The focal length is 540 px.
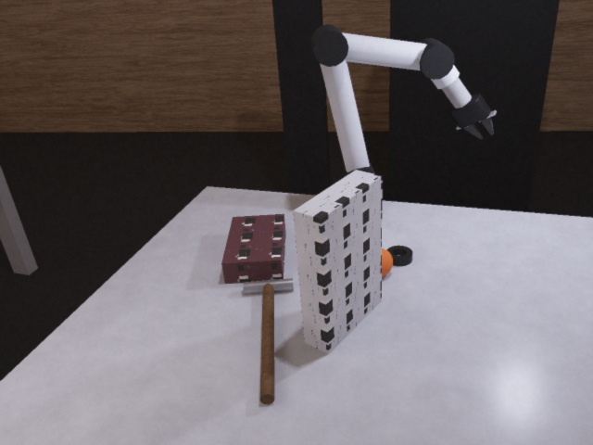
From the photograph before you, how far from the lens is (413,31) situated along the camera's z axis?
2.52 meters

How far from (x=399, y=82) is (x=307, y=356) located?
1.96 meters

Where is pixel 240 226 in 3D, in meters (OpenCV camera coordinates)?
(-0.141, 0.010, 1.352)

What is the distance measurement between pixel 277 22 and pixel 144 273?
5.751 feet

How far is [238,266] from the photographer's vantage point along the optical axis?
121.4 centimetres

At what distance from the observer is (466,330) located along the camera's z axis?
1042 mm

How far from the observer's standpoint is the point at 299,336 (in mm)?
1063

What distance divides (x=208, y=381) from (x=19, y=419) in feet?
1.07

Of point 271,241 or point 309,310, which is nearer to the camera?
point 309,310

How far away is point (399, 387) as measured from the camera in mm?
929

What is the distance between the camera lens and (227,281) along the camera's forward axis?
123.4cm

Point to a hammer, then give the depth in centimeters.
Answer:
[268,330], 104.6 centimeters

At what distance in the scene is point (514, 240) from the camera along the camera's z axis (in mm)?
1309

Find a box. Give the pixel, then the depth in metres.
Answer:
(255,248), 1.253 metres

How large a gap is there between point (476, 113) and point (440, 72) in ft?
0.49

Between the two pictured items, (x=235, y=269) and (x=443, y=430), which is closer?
(x=443, y=430)

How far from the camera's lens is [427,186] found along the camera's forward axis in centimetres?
287.5

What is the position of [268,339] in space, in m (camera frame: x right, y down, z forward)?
(-0.054, 0.223, 1.022)

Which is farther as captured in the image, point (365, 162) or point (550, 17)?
point (550, 17)
